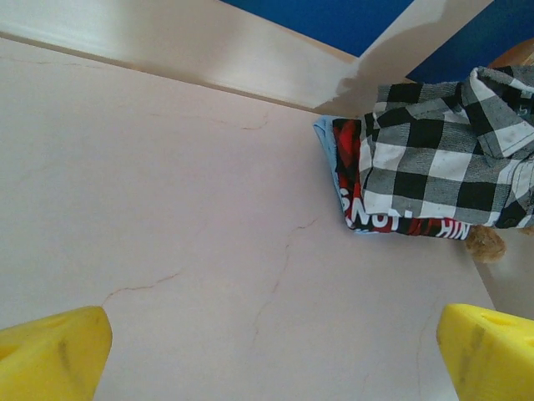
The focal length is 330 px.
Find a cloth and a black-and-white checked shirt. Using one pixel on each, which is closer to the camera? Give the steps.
Cloth: pixel (338, 134), depth ≈ 51.5 cm
Black-and-white checked shirt: pixel (447, 150), depth ≈ 39.2 cm
Comparison: 39.2 < 51.5
Closer: black-and-white checked shirt
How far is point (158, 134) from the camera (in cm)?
41.1
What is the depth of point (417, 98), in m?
0.43
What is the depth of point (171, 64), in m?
0.45
